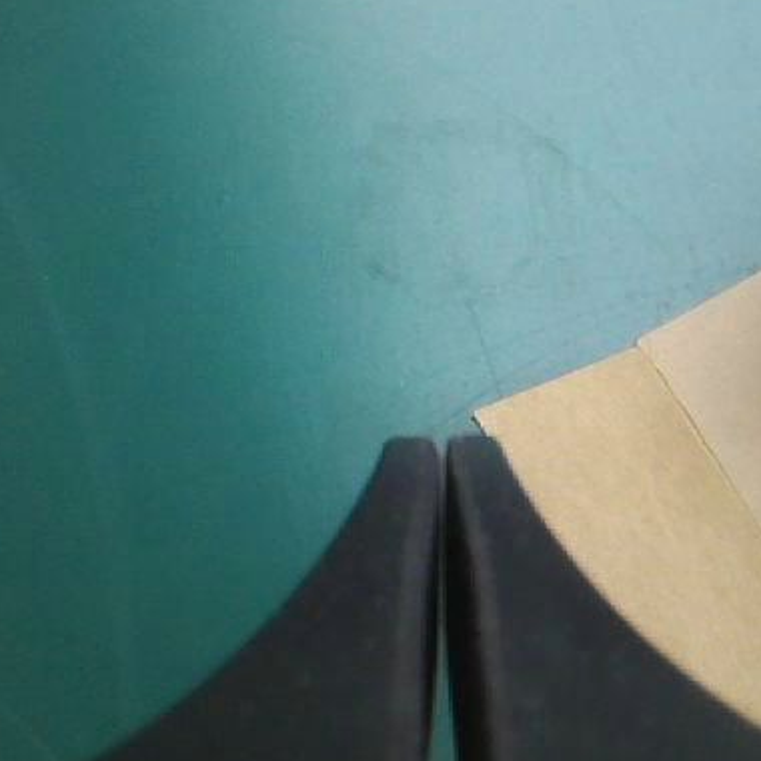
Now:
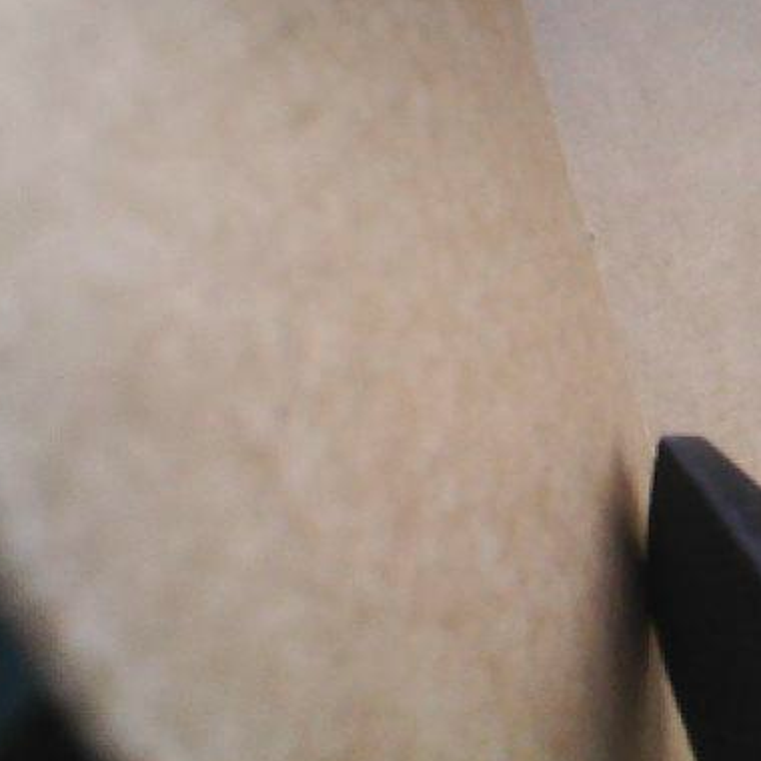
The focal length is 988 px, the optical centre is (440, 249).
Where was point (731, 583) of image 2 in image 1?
on the gripper
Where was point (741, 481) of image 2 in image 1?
on the gripper
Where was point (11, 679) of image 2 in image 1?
on the gripper
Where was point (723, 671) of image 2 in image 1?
on the gripper
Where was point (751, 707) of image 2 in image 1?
on the gripper
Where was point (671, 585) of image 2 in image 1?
on the gripper
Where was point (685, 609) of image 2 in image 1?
on the gripper
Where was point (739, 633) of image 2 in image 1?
on the gripper
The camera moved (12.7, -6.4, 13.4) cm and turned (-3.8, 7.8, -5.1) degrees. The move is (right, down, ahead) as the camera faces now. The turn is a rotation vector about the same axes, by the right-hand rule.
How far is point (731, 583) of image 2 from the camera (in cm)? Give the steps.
In image 1: it moves with the camera, so can't triangulate
Depth ≈ 9.2 cm
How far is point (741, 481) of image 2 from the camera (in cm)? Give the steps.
In image 1: it moves with the camera, so can't triangulate
Depth ≈ 10.3 cm
